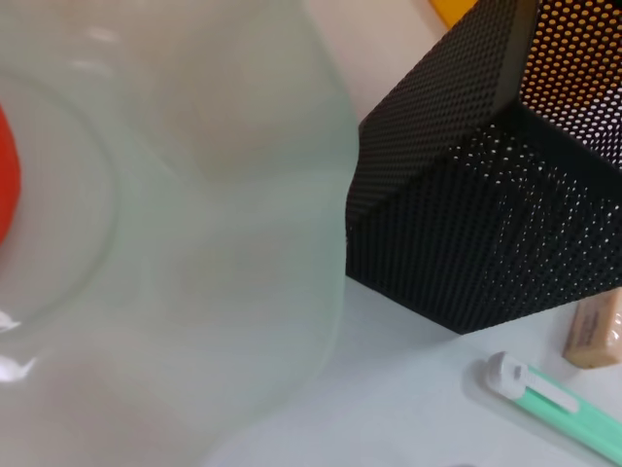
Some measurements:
The range from the camera to the fruit plate at pixel x=242, y=243 is 186 mm.
From the lens, the eraser at pixel x=597, y=331 is about 248 mm away.
The art knife at pixel x=554, y=398 has a depth from the camera of 230 mm.
